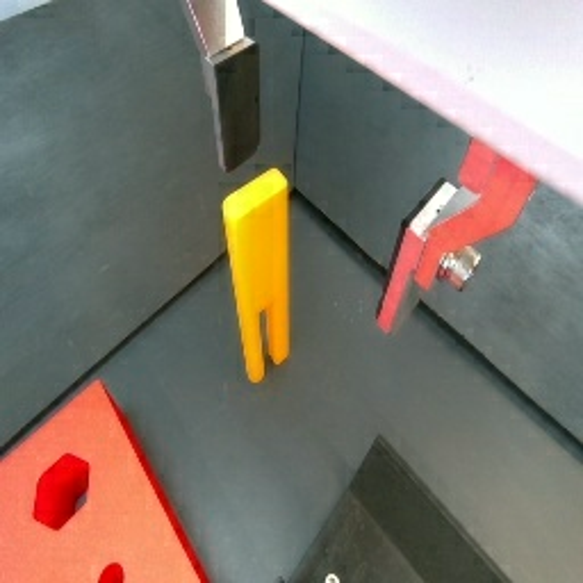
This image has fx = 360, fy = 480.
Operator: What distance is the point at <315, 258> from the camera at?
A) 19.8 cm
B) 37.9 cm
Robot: B)
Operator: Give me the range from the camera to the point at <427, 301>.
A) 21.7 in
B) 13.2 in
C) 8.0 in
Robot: B)
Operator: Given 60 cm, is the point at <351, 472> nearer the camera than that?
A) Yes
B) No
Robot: A)
